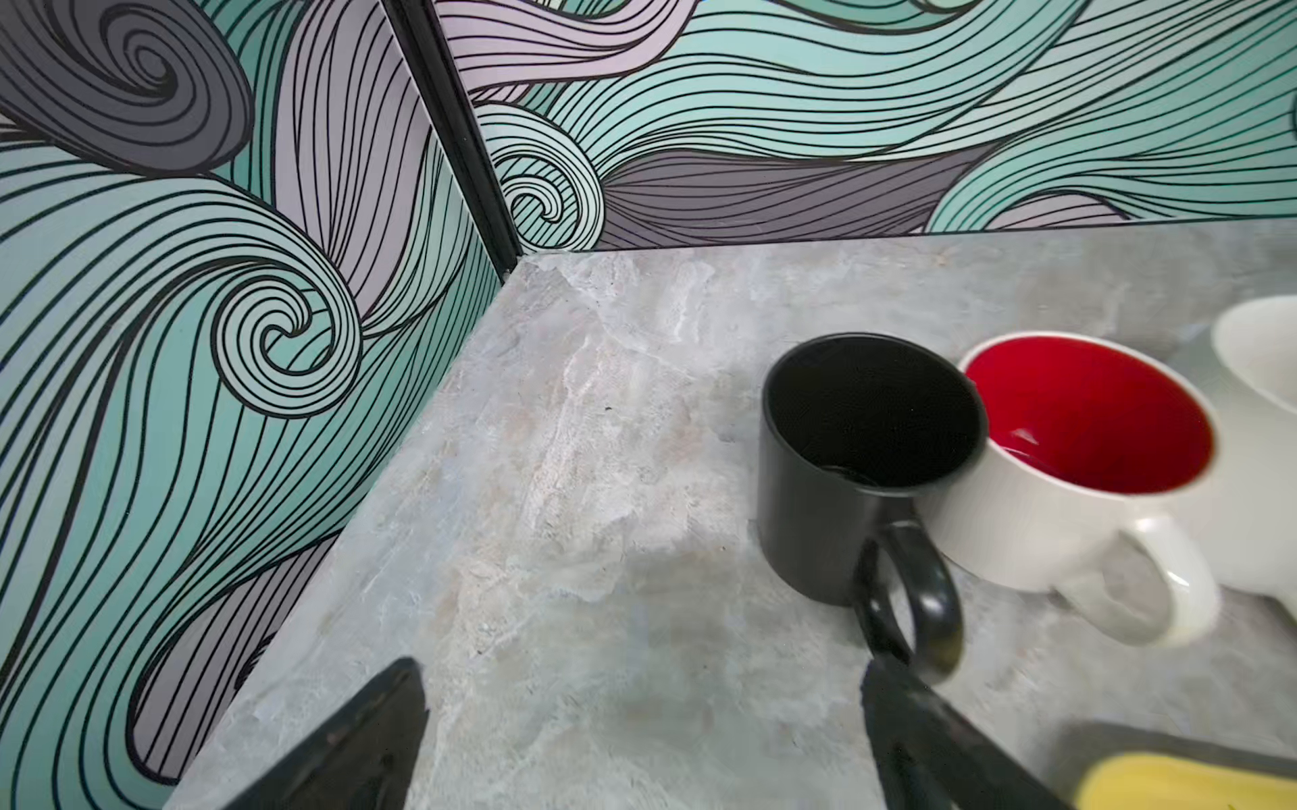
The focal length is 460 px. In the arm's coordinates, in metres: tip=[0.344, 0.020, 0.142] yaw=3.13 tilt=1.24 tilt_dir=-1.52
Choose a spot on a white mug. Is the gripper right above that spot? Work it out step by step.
White mug: at (1101, 440)
Where the gripper would land: (695, 785)
Error right in the picture ≈ 0.201 m
Error up in the picture ≈ 0.106 m
Picture right, in the arm's axes = (cos(yaw), sin(yaw)) = (cos(3.13), sin(3.13)) = (-1.000, 0.012)
Picture up, in the arm's axes = (-sin(yaw), cos(yaw)) = (-0.012, -1.000)
Move = error right · picture right + error up · picture up = 0.201 · (-1.000, 0.012) + 0.106 · (-0.012, -1.000) = (-0.202, -0.104) m
New position = tip + move = (0.344, 0.020) + (-0.202, -0.104) = (0.142, -0.084) m
Length of the move = √((-0.202)² + (-0.104)²) = 0.227 m
Lined up (within 0.02 m)? 0.227 ≥ 0.02, so no
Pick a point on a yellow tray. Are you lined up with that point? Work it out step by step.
Yellow tray: at (1132, 780)
Where the gripper would land: (695, 785)
Error right in the picture ≈ 0.158 m
Error up in the picture ≈ -0.005 m
Picture right, in the arm's axes = (cos(yaw), sin(yaw)) = (cos(3.13), sin(3.13)) = (-1.000, 0.012)
Picture up, in the arm's axes = (-sin(yaw), cos(yaw)) = (-0.012, -1.000)
Move = error right · picture right + error up · picture up = 0.158 · (-1.000, 0.012) + (-0.005) · (-0.012, -1.000) = (-0.158, 0.007) m
New position = tip + move = (0.344, 0.020) + (-0.158, 0.007) = (0.186, 0.027) m
Length of the move = √((-0.158)² + 0.007²) = 0.158 m
Lined up (within 0.02 m)? 0.158 ≥ 0.02, so no
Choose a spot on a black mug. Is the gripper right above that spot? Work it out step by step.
Black mug: at (871, 412)
Where the gripper would land: (695, 785)
Error right in the picture ≈ 0.105 m
Error up in the picture ≈ 0.127 m
Picture right, in the arm's axes = (cos(yaw), sin(yaw)) = (cos(3.13), sin(3.13)) = (-1.000, 0.012)
Picture up, in the arm's axes = (-sin(yaw), cos(yaw)) = (-0.012, -1.000)
Move = error right · picture right + error up · picture up = 0.105 · (-1.000, 0.012) + 0.127 · (-0.012, -1.000) = (-0.107, -0.126) m
New position = tip + move = (0.344, 0.020) + (-0.107, -0.126) = (0.237, -0.106) m
Length of the move = √((-0.107)² + (-0.126)²) = 0.165 m
Lined up (within 0.02 m)? 0.165 ≥ 0.02, so no
